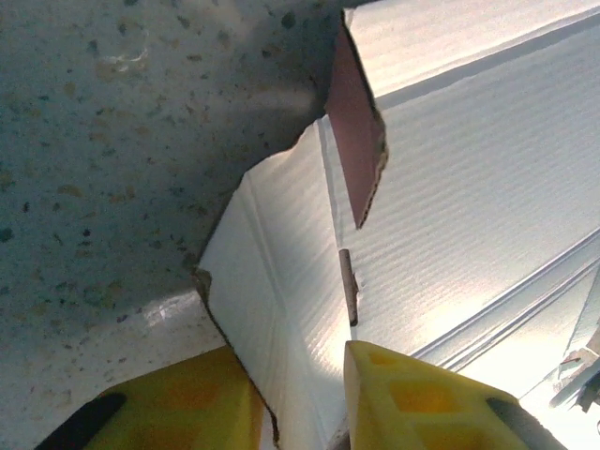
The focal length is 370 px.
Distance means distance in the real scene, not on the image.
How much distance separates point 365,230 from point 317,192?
0.029 m

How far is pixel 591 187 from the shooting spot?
18.9 cm

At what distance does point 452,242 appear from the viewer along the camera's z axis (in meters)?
0.150

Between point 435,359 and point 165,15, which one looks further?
point 435,359

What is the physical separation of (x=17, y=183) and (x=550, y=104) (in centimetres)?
17.2

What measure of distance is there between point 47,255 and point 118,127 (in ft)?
0.105

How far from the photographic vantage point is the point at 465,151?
0.128 meters

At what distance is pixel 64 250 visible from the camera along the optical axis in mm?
80

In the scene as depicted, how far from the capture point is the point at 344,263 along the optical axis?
123mm

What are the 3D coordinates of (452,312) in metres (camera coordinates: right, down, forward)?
(0.075, 0.043, 0.178)

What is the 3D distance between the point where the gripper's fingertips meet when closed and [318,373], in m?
0.053

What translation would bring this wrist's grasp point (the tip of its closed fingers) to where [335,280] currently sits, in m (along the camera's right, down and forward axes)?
(0.010, -0.016, 0.028)

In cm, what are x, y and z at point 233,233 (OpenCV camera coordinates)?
(-1.6, 0.2, 9.1)

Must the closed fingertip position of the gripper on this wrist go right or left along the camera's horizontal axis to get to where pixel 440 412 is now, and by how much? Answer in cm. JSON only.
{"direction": "right", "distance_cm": 2.2}

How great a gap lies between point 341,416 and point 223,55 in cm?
16.1

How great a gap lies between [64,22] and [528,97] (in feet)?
0.466

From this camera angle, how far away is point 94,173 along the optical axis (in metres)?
0.075

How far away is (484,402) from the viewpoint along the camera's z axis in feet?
0.198

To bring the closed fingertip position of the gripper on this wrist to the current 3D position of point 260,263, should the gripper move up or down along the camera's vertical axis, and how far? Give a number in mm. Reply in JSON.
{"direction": "up", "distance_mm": 24}

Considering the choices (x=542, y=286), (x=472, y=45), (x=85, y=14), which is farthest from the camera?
(x=542, y=286)

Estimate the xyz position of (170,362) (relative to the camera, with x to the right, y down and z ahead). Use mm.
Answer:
(-39, 41, 108)

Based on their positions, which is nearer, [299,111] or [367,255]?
[299,111]

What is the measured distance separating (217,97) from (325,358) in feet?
0.336

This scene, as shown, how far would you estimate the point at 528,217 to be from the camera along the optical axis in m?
0.171

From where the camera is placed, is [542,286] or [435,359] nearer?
[435,359]

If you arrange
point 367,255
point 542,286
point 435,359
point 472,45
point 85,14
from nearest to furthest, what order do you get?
point 85,14 < point 472,45 < point 367,255 < point 435,359 < point 542,286

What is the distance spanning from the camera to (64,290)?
84 millimetres
